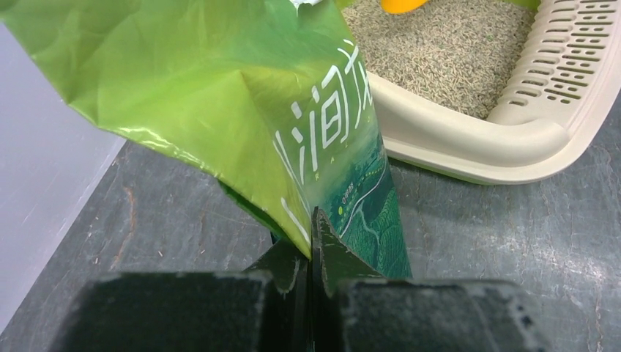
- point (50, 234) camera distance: 469 millimeters
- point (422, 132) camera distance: 267 millimeters
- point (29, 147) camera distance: 422 millimeters
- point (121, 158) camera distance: 504 millimeters
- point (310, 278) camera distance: 74 millimeters
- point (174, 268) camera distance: 403 millimeters
